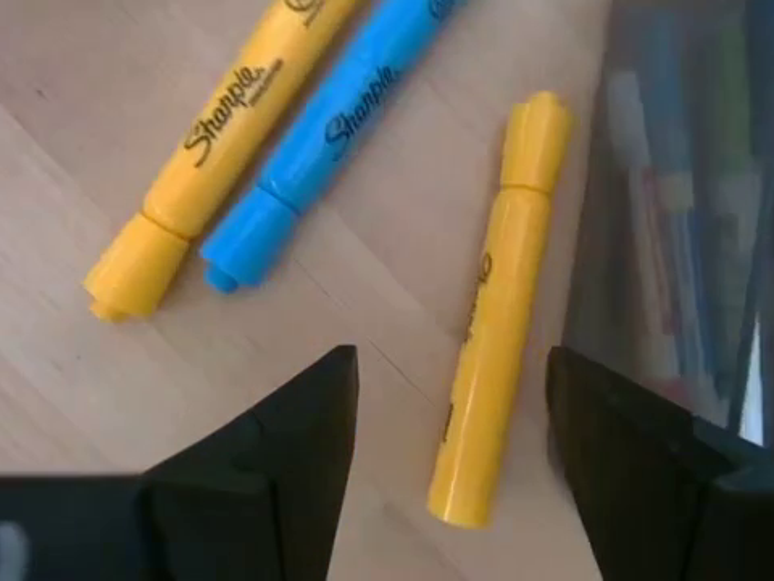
Input: If a pointer moved straight across the picture from left to right, would it pass the blue marker near column 242, row 247 before the yellow marker near column 465, row 478?
Output: Yes
Input: If a pointer moved straight across the picture from left to right, would it pass the blue marker near column 242, row 247 before the yellow marker near column 465, row 478?
Output: Yes
Input: If pixel rows were numbered from the bottom of the photo upward, which of the yellow marker near column 465, row 478 or the blue marker near column 242, row 247 would sit on a higher-numbered row?
Output: The blue marker
